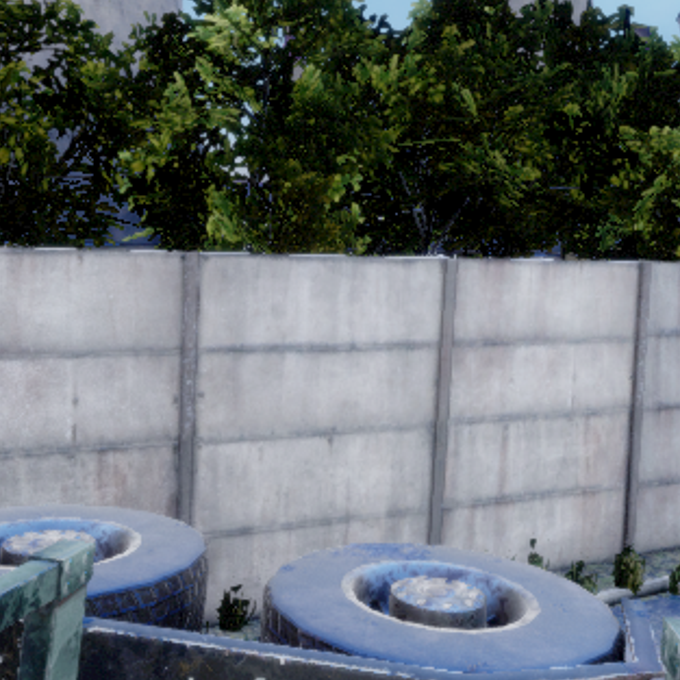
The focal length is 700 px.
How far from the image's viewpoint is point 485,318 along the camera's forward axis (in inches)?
310

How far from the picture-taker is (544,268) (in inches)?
316

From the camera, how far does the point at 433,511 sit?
8.01 meters

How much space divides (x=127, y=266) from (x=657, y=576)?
716 cm

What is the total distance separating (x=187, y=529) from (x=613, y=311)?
667 centimetres

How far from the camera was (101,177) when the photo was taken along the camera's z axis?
7765 millimetres

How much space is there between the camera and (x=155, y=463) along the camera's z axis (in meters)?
6.93

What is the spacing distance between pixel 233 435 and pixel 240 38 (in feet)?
16.0

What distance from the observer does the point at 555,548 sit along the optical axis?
877 cm

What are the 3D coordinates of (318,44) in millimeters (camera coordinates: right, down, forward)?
(-264, -3665, 8156)

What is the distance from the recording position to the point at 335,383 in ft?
24.1

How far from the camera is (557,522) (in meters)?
8.71

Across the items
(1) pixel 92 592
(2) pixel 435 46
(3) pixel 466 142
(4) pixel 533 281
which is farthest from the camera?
(2) pixel 435 46

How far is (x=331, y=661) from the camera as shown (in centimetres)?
200

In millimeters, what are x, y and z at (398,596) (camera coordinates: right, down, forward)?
(215, 901, 2656)

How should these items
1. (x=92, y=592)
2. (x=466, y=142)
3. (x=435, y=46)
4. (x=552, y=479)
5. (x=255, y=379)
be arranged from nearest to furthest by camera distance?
(x=92, y=592) < (x=255, y=379) < (x=552, y=479) < (x=466, y=142) < (x=435, y=46)

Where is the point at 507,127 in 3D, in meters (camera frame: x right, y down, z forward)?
(2.96, -3.80, 11.82)

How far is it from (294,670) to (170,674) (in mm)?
349

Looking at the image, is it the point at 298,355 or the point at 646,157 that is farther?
the point at 646,157

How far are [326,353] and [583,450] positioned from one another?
3603mm

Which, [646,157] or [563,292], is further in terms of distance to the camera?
[646,157]

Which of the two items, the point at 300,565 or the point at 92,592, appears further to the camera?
the point at 300,565

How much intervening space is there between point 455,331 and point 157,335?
3208 millimetres
